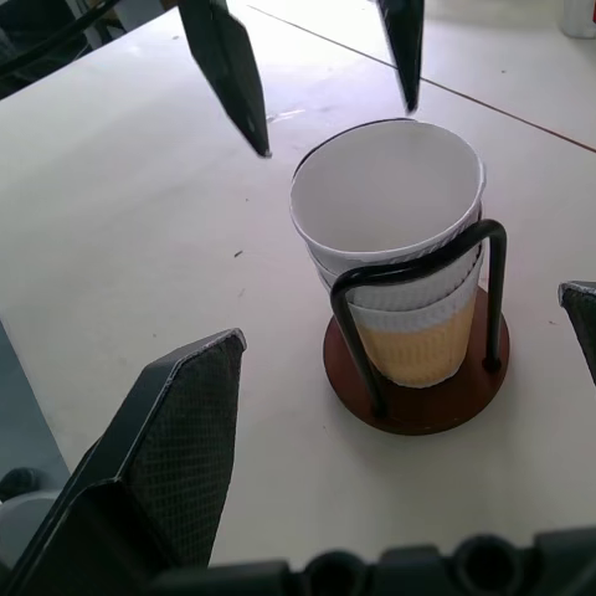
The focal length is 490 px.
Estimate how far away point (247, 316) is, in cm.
30.3
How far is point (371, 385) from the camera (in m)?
0.220
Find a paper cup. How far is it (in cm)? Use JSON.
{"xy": [383, 193], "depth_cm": 19.7}
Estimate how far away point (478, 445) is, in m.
0.233
